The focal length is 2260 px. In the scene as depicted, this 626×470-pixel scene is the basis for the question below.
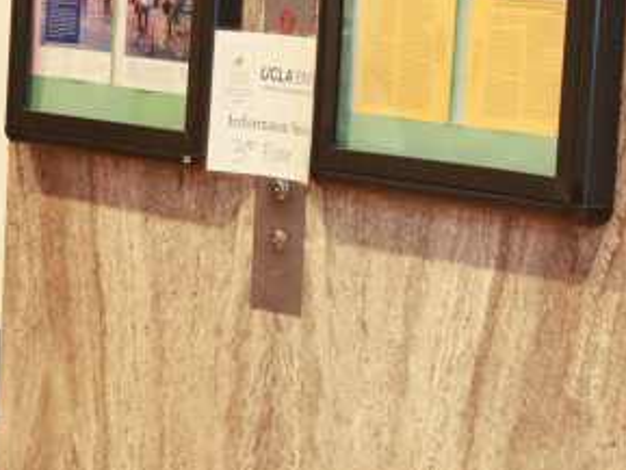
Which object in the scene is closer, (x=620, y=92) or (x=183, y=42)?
(x=620, y=92)

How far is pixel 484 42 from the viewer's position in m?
3.06

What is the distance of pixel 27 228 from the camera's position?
3782 millimetres

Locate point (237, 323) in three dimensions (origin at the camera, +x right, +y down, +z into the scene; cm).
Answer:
(-11, 13, 345)

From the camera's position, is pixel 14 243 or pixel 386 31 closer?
pixel 386 31

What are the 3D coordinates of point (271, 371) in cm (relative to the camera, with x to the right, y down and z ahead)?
(-6, 20, 340)

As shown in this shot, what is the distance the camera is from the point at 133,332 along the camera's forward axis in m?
3.62

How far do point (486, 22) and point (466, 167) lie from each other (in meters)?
0.19

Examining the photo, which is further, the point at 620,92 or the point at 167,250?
the point at 167,250

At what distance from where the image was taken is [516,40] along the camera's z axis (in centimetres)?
302

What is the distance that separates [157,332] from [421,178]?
2.11 ft

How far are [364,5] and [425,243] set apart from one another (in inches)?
13.5

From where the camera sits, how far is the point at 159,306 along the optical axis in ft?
11.7

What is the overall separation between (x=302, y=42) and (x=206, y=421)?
0.62 meters

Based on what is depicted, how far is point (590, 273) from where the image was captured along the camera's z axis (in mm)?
2993

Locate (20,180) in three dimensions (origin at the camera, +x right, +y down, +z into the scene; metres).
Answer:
(-0.49, -0.09, 3.79)

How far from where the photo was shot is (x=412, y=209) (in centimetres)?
321

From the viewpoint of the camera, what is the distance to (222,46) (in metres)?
3.43

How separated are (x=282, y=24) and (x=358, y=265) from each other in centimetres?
38

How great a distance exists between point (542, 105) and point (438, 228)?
0.27 meters

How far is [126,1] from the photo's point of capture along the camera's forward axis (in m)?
3.60
